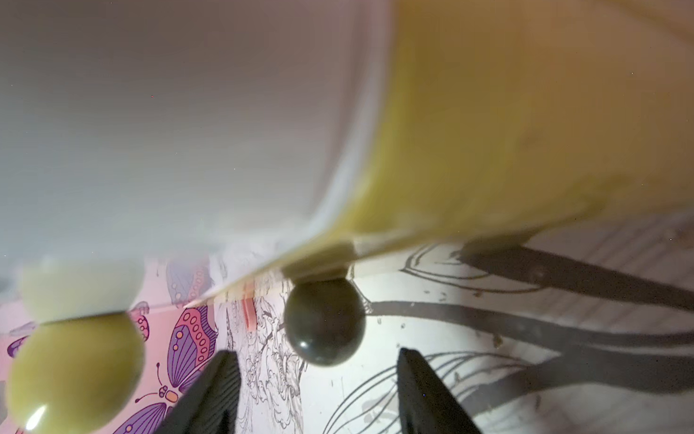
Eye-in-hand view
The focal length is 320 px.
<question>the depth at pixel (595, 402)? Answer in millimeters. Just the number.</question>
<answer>82</answer>
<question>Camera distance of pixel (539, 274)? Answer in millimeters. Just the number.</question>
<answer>90</answer>
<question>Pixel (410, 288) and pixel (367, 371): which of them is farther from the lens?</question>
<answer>pixel (367, 371)</answer>
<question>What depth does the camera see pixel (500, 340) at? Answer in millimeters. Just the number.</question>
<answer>101</answer>
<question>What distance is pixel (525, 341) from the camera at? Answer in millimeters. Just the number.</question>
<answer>95</answer>
